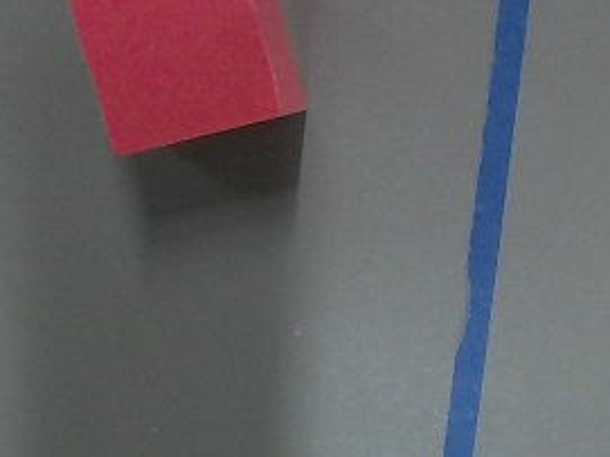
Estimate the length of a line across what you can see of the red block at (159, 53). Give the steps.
Physical size ≈ 5.7 cm
Endpoints: (90, 71), (282, 23)
Size in pixels = √((282 - 90)² + (71 - 23)²) = 198 px
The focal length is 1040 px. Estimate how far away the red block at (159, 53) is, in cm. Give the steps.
Depth = focal length × physical size / size in pixels = 1040 × 5.7 / 198 = 29.9 cm
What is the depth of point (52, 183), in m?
0.344
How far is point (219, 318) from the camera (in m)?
0.348
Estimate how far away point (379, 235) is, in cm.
34.7
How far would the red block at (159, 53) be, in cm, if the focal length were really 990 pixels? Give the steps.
Depth = focal length × physical size / size in pixels = 990 × 5.7 / 198 = 28.5 cm
